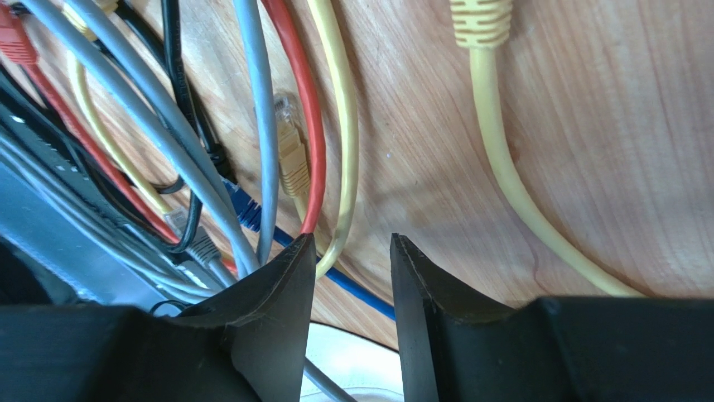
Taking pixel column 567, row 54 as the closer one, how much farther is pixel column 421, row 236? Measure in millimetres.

About 68 millimetres

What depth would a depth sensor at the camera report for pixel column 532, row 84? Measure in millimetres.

About 92 millimetres

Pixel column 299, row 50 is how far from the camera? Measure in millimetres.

About 112 millimetres

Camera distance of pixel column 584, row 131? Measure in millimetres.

About 95 millimetres

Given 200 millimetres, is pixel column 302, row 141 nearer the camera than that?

Yes

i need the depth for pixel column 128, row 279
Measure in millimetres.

About 442 millimetres

